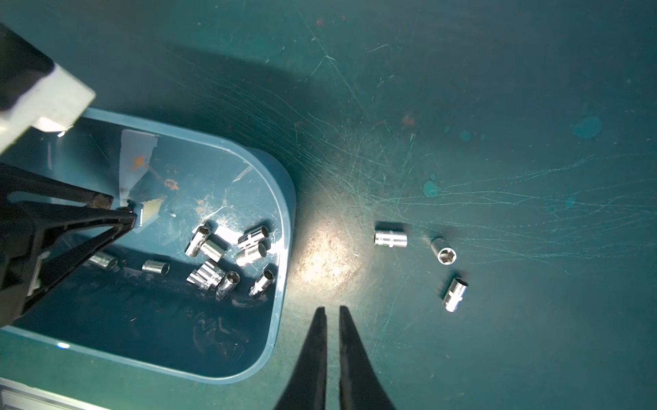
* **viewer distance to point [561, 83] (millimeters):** 167
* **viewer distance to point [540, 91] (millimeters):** 169
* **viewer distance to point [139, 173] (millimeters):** 204
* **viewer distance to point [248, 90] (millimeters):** 184
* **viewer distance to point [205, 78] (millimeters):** 184
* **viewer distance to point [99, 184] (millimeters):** 209
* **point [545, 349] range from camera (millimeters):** 212
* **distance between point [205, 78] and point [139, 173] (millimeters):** 100
